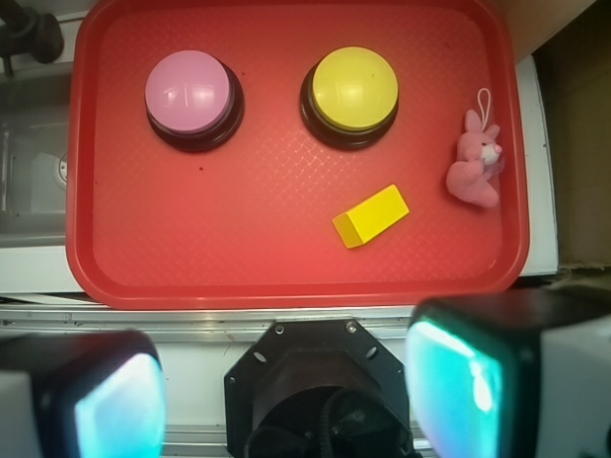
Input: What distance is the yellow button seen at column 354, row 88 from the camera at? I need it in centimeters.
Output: 26.2 cm
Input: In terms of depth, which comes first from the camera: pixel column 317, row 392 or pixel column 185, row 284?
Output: Pixel column 317, row 392
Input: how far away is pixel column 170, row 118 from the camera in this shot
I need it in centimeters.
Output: 25.4 cm
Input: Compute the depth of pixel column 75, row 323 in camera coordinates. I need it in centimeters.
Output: 27.1 cm
